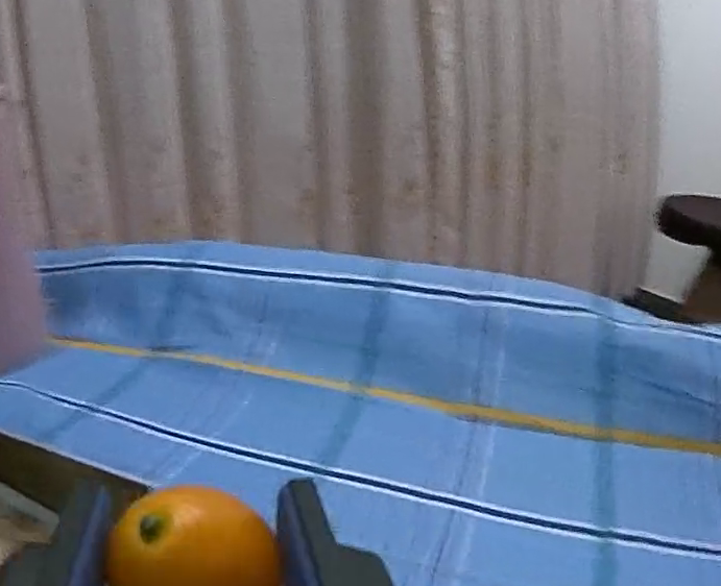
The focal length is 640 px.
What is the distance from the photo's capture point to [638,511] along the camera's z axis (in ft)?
0.983

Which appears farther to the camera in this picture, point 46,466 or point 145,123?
point 145,123

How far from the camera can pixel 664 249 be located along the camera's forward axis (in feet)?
7.963

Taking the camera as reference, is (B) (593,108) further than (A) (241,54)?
Yes

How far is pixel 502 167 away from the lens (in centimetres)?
178.7

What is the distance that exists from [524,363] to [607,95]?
2.012 meters

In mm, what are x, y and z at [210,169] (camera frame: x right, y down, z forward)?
(-290, -247, 1227)

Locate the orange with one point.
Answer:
(194, 577)

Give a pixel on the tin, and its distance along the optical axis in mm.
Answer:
[20,449], 266 mm

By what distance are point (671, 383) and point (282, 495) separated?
31.9cm

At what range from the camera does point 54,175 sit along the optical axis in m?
1.008

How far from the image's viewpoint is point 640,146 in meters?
2.280

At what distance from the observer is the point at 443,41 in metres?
1.491

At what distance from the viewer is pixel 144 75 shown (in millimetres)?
1050

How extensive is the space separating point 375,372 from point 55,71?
86.3 cm

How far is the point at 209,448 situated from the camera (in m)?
0.344

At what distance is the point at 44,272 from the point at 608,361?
476 millimetres

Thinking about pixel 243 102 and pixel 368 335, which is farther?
pixel 243 102

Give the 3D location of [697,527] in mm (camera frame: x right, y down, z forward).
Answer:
(184, 113, 285)
